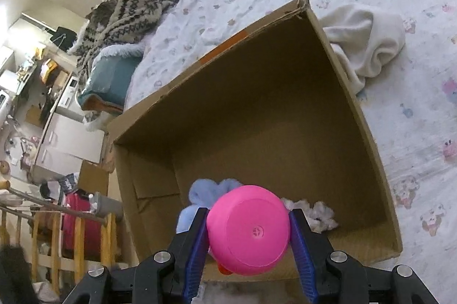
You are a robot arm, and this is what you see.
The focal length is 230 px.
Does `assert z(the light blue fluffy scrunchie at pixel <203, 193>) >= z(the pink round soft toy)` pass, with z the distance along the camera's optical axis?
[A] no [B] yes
[B]

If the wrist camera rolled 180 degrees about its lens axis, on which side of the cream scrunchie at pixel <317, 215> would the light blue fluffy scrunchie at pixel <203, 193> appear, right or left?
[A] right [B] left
[A]

